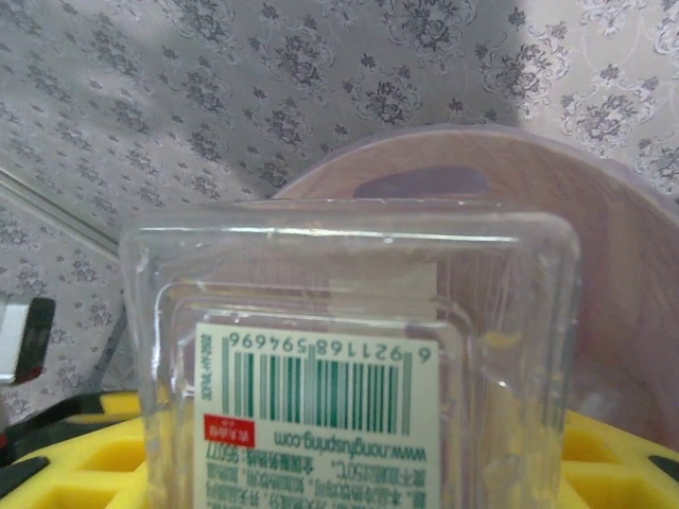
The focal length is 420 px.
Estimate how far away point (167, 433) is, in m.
0.059
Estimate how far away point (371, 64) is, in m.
0.347
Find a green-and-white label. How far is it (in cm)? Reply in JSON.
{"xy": [312, 419], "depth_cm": 5.3}
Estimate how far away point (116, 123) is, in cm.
48.4
